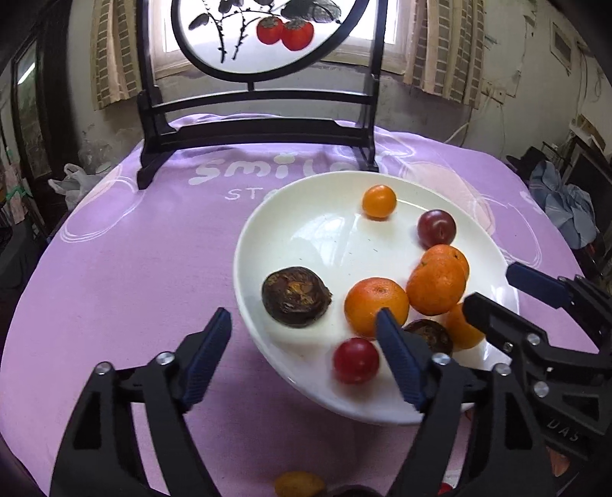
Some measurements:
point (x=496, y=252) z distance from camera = 0.18m
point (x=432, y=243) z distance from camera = 0.20m
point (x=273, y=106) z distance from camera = 0.82m
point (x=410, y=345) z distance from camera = 0.08m
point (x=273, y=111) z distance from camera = 0.83m
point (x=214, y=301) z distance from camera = 0.17m
